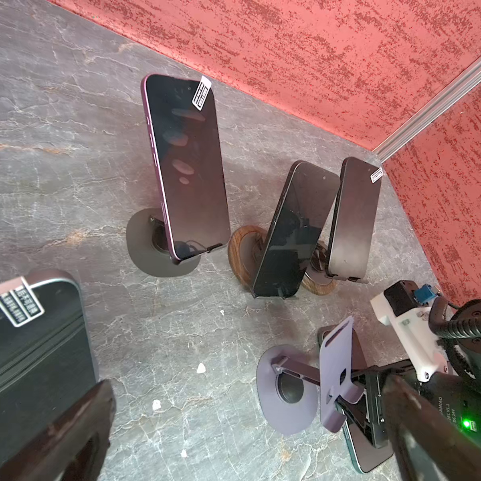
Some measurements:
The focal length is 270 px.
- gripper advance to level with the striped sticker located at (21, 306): 0.023 m.
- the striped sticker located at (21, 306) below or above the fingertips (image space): Above.
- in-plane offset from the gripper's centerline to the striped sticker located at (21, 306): 0.087 m to the left / 0.018 m up.
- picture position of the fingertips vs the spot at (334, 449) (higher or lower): Higher.
